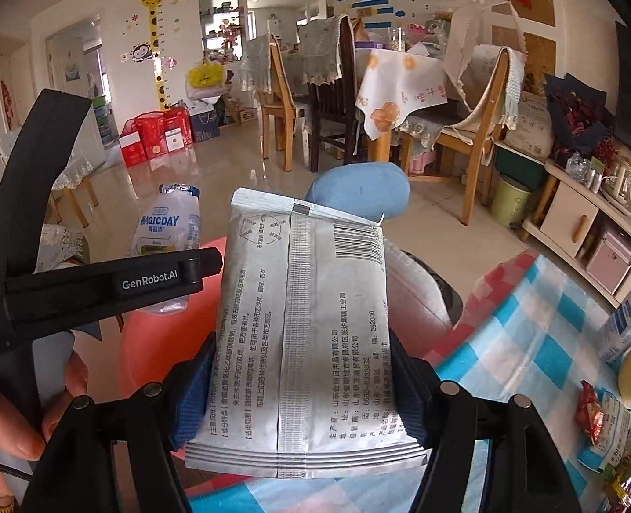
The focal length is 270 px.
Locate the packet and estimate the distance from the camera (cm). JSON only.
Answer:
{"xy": [305, 330], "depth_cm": 10.2}

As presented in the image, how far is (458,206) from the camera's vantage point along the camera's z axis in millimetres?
1342

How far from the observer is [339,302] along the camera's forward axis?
11.1 cm

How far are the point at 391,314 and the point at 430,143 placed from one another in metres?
1.125

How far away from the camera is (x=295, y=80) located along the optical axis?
1.362 metres

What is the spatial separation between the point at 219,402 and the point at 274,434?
0.075 ft

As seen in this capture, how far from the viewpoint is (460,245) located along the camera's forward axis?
3.586ft

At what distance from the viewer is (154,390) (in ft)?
0.209

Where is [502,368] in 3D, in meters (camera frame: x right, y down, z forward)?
(0.186, 0.108, 0.202)

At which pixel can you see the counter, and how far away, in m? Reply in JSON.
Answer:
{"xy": [525, 330], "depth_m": 0.232}

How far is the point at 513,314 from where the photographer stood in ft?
0.813

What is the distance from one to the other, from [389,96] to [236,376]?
3.958ft

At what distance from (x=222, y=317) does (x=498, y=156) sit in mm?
1536

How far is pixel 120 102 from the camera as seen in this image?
1896 mm

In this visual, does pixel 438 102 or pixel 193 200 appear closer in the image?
pixel 193 200

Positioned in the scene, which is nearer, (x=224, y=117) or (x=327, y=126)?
(x=327, y=126)

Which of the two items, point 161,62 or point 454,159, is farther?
point 161,62

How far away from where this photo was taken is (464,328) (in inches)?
9.62

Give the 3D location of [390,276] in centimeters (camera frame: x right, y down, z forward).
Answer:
(8.7, 2.2, 30.2)
